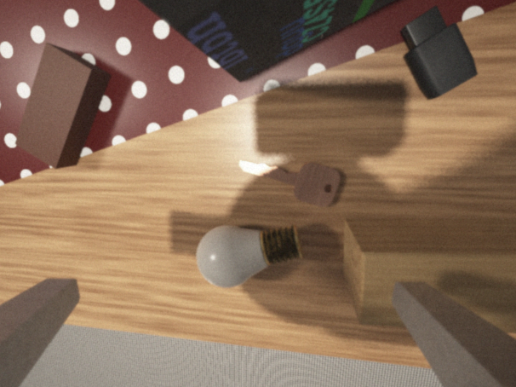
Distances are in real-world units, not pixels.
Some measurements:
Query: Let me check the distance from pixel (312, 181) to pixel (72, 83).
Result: Approx. 12.0 cm
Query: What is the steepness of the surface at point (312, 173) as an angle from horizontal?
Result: Approx. 0 degrees
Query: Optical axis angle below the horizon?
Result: Approx. 76 degrees
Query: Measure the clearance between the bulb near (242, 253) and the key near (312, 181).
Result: Approx. 1.2 cm
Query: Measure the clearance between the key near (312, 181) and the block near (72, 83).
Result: Approx. 7.8 cm
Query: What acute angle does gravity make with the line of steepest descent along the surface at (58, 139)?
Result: Approx. 90 degrees
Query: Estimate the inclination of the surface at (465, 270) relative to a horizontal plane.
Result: Approx. 0 degrees
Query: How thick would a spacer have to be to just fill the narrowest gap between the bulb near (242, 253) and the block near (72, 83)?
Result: Approx. 8.2 cm
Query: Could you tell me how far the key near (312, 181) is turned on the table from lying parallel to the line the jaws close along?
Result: Approx. 14 degrees
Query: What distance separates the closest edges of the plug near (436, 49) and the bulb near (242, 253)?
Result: Approx. 7.7 cm
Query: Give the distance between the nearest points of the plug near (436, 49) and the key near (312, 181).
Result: Approx. 4.7 cm
